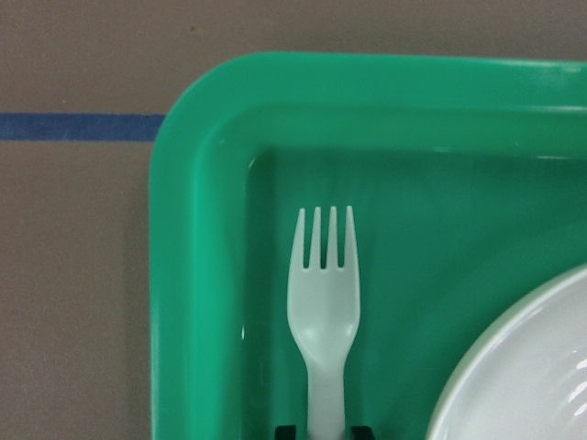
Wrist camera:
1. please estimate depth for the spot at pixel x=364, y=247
15.4 centimetres
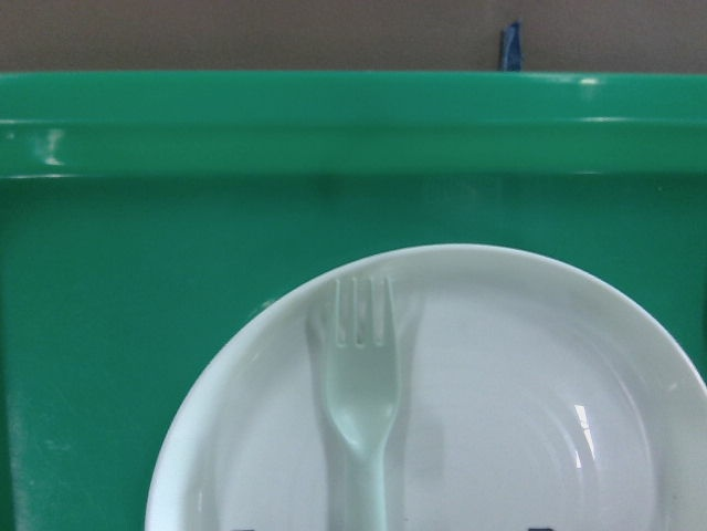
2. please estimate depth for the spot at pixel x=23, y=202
16.4 centimetres
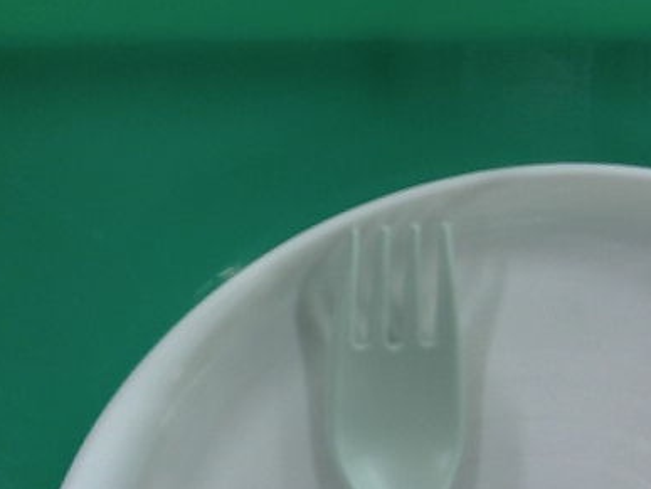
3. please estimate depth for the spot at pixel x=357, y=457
14.7 centimetres
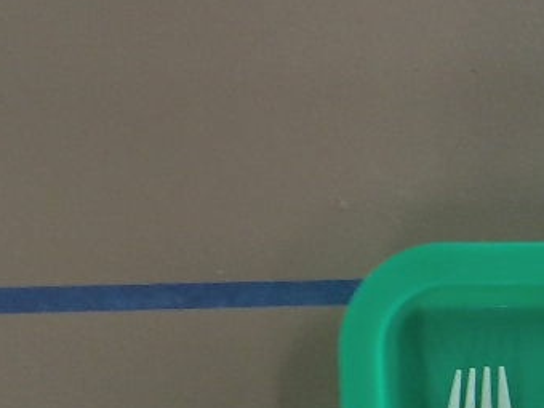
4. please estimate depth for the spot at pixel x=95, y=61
31.2 centimetres
